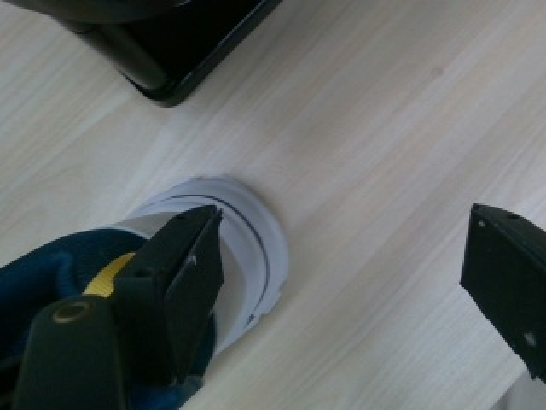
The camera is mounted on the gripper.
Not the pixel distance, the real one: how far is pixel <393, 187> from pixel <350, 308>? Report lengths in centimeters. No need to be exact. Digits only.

7

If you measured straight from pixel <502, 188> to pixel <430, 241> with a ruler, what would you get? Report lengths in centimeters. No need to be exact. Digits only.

5

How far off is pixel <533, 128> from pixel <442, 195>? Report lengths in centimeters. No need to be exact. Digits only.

6

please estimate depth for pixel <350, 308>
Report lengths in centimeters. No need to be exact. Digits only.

20

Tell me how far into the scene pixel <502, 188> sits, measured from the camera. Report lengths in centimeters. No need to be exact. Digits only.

19

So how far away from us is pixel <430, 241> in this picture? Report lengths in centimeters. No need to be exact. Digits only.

20

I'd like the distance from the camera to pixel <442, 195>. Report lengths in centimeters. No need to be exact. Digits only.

20

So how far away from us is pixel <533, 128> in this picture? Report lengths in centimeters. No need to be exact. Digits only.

19

